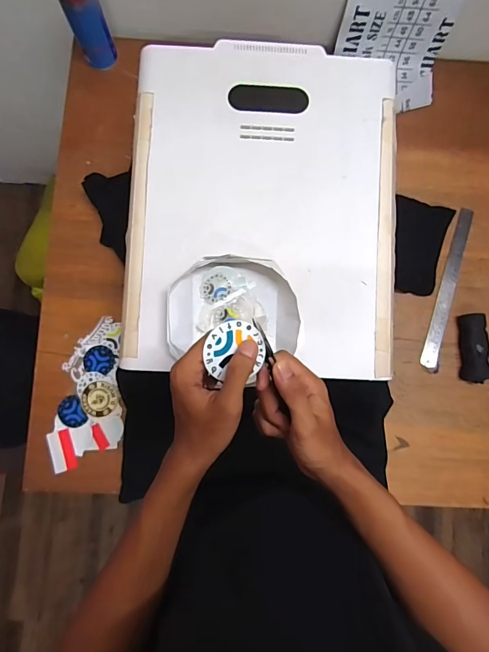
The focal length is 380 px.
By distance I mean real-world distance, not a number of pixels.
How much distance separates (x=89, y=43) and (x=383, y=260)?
2.236 feet

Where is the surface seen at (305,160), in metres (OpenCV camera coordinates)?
(0.094, -0.255, 0.578)

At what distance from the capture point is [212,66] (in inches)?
22.90

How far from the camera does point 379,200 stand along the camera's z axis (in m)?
0.573

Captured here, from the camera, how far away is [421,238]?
73.8 centimetres

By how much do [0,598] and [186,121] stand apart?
1.758 m

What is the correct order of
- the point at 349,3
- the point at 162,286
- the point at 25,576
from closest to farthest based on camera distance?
the point at 162,286
the point at 349,3
the point at 25,576

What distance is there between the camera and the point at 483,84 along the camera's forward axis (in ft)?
2.566

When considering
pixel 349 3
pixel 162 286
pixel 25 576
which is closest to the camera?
pixel 162 286

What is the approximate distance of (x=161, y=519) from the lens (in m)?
0.347

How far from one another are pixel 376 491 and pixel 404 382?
396mm

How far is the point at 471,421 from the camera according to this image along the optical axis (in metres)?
0.710

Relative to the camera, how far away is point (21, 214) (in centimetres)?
163.0

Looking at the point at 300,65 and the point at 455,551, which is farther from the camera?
the point at 455,551

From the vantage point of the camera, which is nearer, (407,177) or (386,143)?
(386,143)

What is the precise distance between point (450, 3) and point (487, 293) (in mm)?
532

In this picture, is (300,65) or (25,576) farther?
(25,576)

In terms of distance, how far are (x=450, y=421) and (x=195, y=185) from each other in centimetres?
62.2

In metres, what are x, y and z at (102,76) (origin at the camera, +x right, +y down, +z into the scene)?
(-0.288, -0.506, 0.765)

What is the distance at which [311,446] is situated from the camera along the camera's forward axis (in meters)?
0.343

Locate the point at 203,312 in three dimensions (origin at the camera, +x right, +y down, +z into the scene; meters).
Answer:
(-0.060, -0.019, 0.545)

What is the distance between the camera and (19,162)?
5.319ft

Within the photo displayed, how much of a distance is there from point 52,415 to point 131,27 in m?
0.798
